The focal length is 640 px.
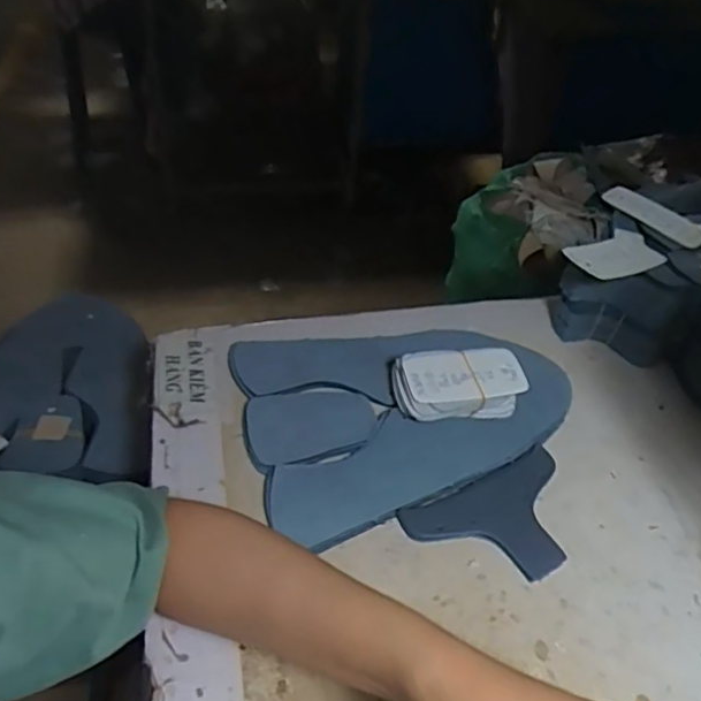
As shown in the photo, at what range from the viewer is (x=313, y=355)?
60.1 cm

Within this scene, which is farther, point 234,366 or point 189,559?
point 234,366

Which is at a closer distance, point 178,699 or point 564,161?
point 178,699

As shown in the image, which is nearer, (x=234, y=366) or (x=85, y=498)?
(x=85, y=498)

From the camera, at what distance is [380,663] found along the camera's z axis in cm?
27.6

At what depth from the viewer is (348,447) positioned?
522mm

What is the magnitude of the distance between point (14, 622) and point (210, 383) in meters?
0.301

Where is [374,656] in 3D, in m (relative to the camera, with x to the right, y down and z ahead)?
(0.010, 0.132, 0.279)

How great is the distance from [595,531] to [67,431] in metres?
0.528

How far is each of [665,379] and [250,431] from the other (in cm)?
40.0

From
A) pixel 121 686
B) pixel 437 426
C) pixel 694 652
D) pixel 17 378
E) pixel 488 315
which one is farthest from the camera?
pixel 121 686

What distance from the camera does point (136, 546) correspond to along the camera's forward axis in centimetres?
36.0

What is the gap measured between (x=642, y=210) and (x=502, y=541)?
0.382 m

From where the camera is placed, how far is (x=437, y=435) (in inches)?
20.63

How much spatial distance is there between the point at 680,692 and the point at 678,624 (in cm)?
4.6

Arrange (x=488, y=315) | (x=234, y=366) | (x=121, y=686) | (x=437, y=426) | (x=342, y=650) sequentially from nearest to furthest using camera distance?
1. (x=342, y=650)
2. (x=437, y=426)
3. (x=234, y=366)
4. (x=488, y=315)
5. (x=121, y=686)

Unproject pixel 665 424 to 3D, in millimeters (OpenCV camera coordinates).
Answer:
(285, 67, 579)

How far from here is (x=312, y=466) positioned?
1.670ft

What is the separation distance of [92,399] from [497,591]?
1.576ft

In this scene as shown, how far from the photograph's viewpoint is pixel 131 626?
36.2 cm

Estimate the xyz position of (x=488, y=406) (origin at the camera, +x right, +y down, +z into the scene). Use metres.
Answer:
(0.117, 0.048, 0.544)

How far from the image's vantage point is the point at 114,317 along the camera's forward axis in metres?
0.809

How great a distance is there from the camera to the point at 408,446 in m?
0.517
